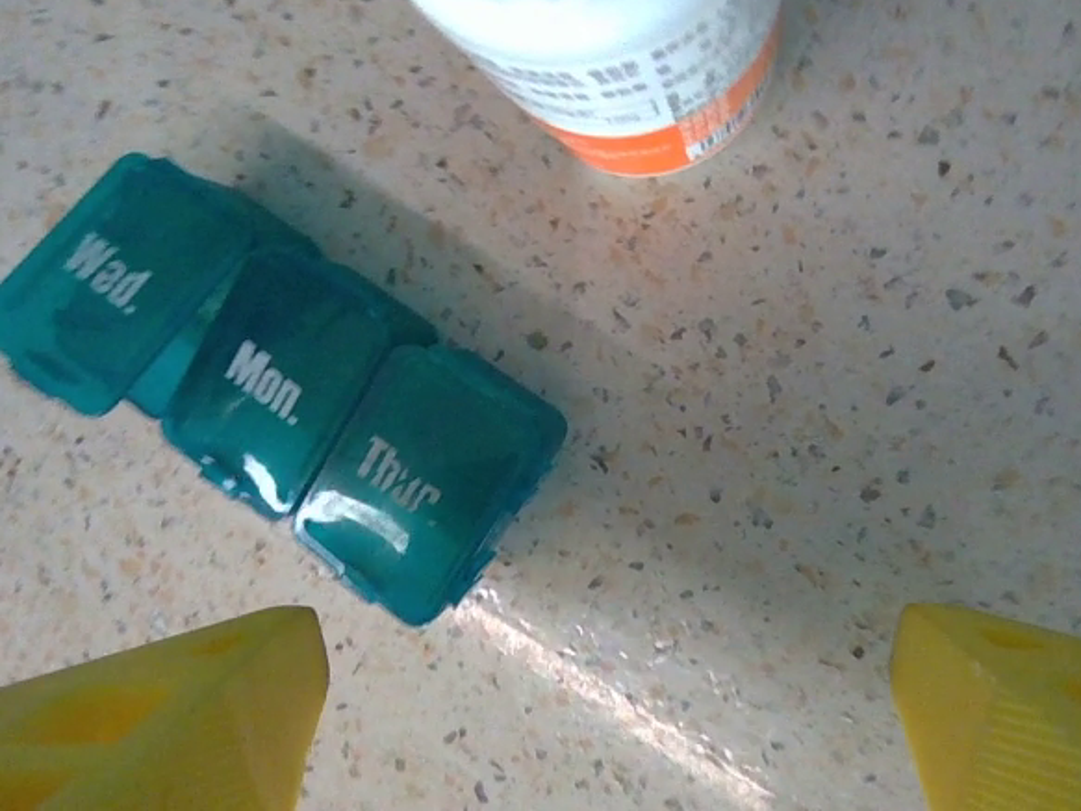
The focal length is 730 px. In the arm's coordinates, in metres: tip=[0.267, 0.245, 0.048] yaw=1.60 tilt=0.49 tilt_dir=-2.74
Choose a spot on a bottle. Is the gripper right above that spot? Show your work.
Bottle: at (627, 32)
Spot straight below the gripper: (644, 567)
Offset right in the picture ≈ 0.007 m (measured parallel to the ground, though from here the point appears left of the landing spot)
Offset up in the picture ≈ 0.066 m
Picture right, in the arm's axes = (cos(yaw), sin(yaw)) = (cos(1.60), sin(1.60)) = (-0.029, 1.000)
Picture up, in the arm's axes = (-sin(yaw), cos(yaw)) = (-1.000, -0.029)
Move = offset right * picture right + offset up * picture up = 0.007 * (-0.029, 1.000) + 0.066 * (-1.000, -0.029) = (-0.066, 0.005) m
New position = tip + move = (0.267, 0.245) + (-0.066, 0.005) = (0.201, 0.250) m
Distance to move = sqrt((-0.066)^2 + 0.005^2) = 0.066 m
Lined up (within 0.02 m)? 0.066 >= 0.02, so no
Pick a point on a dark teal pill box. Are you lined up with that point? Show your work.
Dark teal pill box: at (447, 444)
Spot straight below the gripper: (644, 567)
Offset right in the picture ≈ -0.027 m
Offset up in the picture ≈ 0.024 m
Picture right, in the arm's axes = (cos(yaw), sin(yaw)) = (cos(1.60), sin(1.60)) = (-0.029, 1.000)
Picture up, in the arm's axes = (-sin(yaw), cos(yaw)) = (-1.000, -0.029)
Move = offset right * picture right + offset up * picture up = -0.027 * (-0.029, 1.000) + 0.024 * (-1.000, -0.029) = (-0.023, -0.028) m
New position = tip + move = (0.267, 0.245) + (-0.023, -0.028) = (0.244, 0.217) m
Distance to move = sqrt((-0.023)^2 + (-0.028)^2) = 0.036 m
Lined up (within 0.02 m)? 0.036 >= 0.02, so no
